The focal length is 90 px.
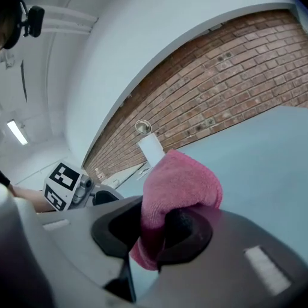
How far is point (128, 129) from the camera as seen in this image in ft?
3.283

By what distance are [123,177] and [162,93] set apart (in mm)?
846

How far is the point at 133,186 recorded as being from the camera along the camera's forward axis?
0.511 metres

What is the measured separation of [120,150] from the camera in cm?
123.4

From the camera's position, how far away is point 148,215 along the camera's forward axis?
75 millimetres

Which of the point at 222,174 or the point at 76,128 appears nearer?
the point at 222,174

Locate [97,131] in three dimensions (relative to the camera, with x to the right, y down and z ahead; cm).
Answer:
(-80.5, -30.8, 114.3)

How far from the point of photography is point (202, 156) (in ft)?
1.255

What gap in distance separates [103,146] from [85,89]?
950 millimetres

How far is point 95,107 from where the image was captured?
0.955m

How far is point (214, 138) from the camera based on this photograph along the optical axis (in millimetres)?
508

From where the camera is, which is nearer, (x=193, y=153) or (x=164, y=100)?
(x=193, y=153)

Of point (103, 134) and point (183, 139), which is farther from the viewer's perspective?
point (103, 134)

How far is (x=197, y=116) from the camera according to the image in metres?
0.586

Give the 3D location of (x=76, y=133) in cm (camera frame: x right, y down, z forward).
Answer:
(-177.3, -46.7, 168.4)

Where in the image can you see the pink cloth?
[178, 186]

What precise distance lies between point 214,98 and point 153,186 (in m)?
0.686

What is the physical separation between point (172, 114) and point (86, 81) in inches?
49.05
